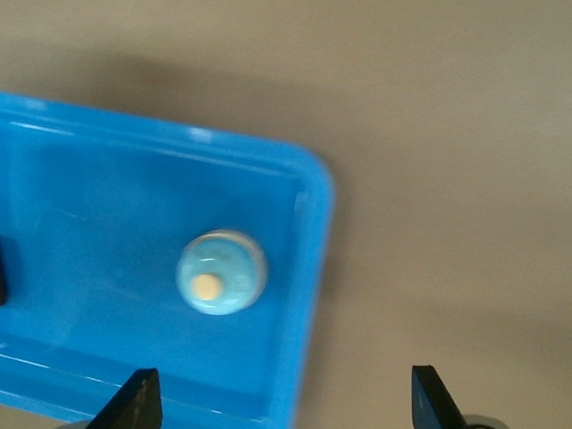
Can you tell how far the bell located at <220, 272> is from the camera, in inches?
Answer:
It's 12 in away.
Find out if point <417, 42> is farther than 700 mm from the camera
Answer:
No
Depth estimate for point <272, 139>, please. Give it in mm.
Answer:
Its depth is about 322 mm.
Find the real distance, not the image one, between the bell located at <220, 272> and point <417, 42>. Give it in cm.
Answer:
I get 21 cm.
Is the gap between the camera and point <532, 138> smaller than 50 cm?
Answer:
Yes
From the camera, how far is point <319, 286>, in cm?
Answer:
Estimated at 34 cm.
